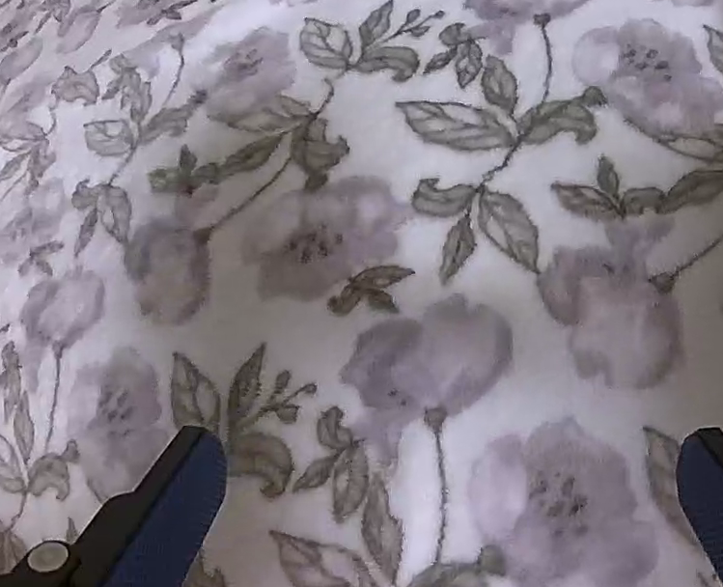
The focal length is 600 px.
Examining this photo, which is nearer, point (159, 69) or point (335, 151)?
point (335, 151)

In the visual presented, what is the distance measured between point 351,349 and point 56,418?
164 millimetres

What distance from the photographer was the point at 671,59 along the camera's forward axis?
9.06 inches

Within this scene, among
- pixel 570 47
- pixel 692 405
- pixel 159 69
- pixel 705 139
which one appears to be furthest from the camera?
pixel 159 69

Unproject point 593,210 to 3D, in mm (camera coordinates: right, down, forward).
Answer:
(91, -33, 220)

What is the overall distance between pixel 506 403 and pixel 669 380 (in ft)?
0.197

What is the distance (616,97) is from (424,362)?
0.142 meters

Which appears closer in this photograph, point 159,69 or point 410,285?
point 410,285

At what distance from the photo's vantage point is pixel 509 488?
0.641 ft

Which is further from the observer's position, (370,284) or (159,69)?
(159,69)

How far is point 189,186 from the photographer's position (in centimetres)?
29.0

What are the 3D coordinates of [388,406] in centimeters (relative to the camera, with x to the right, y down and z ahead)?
(1.0, 4.3, 22.0)

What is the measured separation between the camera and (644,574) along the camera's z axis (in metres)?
0.168

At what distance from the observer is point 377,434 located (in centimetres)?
21.7

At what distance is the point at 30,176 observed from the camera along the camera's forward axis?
0.344m

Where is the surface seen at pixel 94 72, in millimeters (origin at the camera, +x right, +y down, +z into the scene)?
(-182, -142, 346)

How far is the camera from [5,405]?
0.287m

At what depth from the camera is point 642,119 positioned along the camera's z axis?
0.225m

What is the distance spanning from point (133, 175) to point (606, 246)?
0.245m

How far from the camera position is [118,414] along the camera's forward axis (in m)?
0.259

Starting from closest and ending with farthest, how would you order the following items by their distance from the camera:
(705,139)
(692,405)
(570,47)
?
(692,405) < (705,139) < (570,47)

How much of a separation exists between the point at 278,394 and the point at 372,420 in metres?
0.041

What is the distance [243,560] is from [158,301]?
12.5 centimetres
